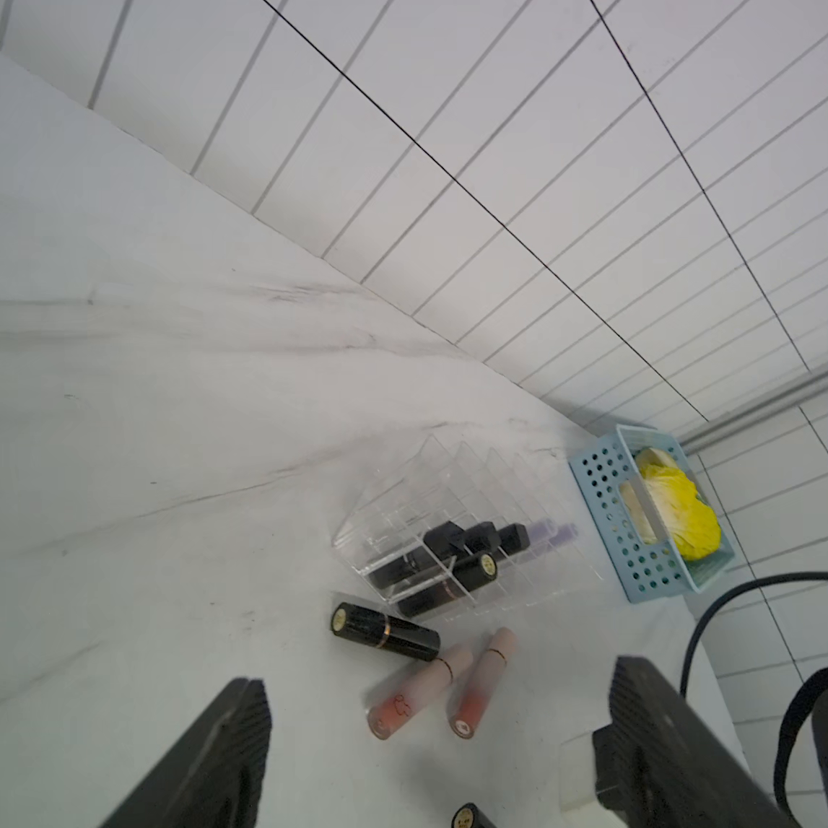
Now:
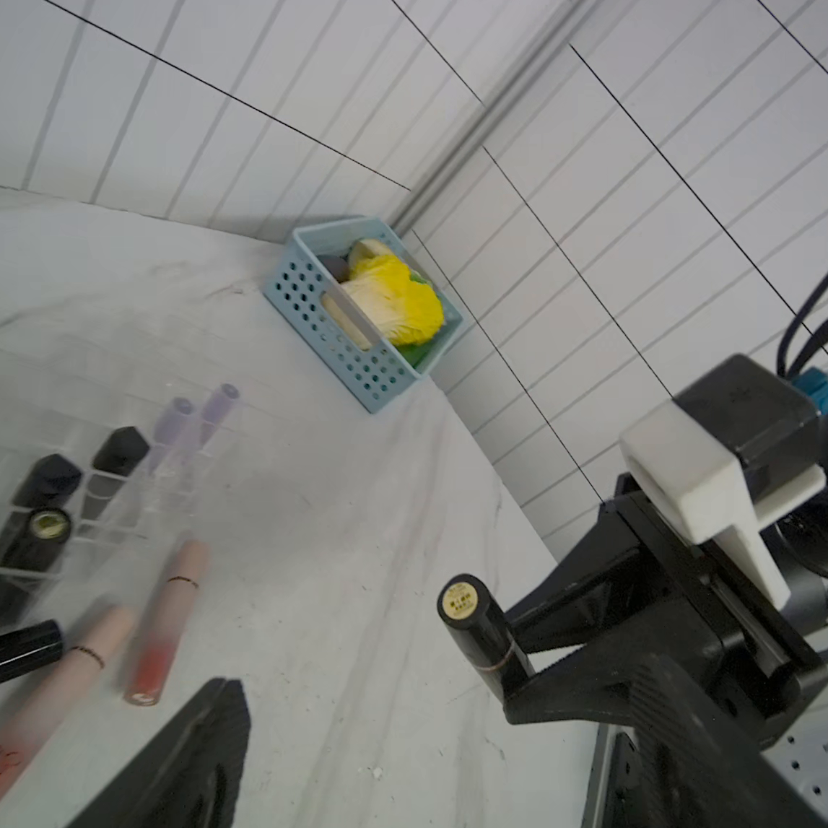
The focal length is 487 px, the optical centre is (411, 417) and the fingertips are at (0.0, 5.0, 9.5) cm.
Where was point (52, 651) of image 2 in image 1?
[433, 653]
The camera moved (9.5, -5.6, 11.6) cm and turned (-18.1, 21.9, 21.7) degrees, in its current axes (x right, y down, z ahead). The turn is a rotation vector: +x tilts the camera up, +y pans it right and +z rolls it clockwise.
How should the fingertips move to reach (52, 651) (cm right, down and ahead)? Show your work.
In image 1: (433, 653)
Lens distortion: small
With the camera's turn undone = (433, 653) rotated by (18.1, -21.9, -21.7) degrees = (305, 500)
Disparity in x = 305 − 52 = 253 px
Pixels from centre = 305 − 411 = -106 px
Depth = (focal length × move right − pixels from centre × move ahead) / disparity = (487 × 9.5 − (-106) × 11.6) / 253 = (4626.5 − (-1229.6)) / 253 = 5856.1 / 253 = 23.1 cm
Right of the camera ≈ -17.1 cm
Down from the camera ≈ 10.5 cm
Offset = (right, down, depth) − fingertips = (-17.1, 10.5, 23.1) − (0.0, 5.0, 9.5) = (-17.1, 5.5, 13.6) cm
Between the fingers? no
